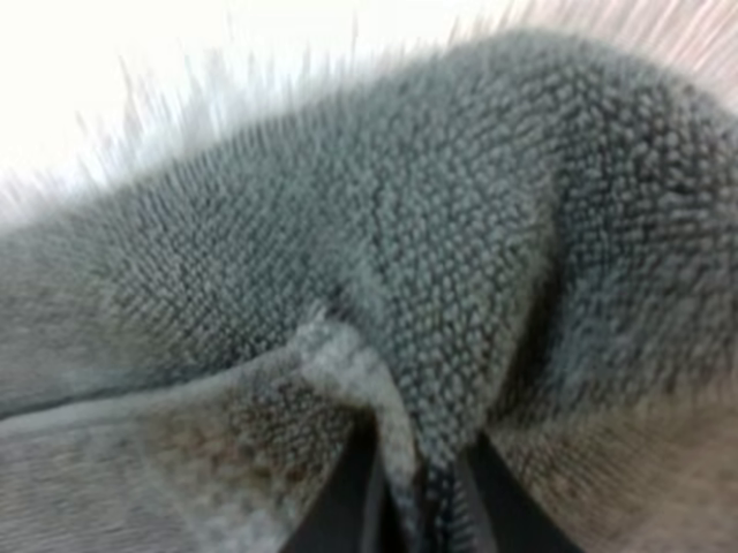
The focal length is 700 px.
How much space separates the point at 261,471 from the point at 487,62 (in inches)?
3.55

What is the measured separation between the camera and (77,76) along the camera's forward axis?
0.471ft

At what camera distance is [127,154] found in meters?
0.145

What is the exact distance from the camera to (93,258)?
150 millimetres

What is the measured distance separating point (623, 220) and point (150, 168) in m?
0.094

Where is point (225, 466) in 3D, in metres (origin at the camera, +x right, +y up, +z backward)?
(-0.031, -0.037, -0.145)

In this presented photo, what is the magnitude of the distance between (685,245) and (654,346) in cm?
1.9

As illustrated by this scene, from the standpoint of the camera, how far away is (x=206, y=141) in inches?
5.62

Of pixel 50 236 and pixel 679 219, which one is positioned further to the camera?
pixel 50 236

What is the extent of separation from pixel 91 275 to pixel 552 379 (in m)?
0.097

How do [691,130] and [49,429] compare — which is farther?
[49,429]

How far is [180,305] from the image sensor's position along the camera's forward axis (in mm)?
148

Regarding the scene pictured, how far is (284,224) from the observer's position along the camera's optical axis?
0.462 feet

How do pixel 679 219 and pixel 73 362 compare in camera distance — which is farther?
pixel 73 362

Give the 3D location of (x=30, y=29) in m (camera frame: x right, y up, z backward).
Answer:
(-0.070, 0.052, -0.142)

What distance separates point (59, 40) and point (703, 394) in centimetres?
14.0

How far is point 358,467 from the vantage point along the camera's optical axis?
92 millimetres

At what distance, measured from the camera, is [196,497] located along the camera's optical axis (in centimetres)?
14.8

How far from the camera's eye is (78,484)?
0.154m

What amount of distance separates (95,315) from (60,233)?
0.75 inches

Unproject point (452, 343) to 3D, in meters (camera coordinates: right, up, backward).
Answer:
(0.013, -0.010, -0.122)
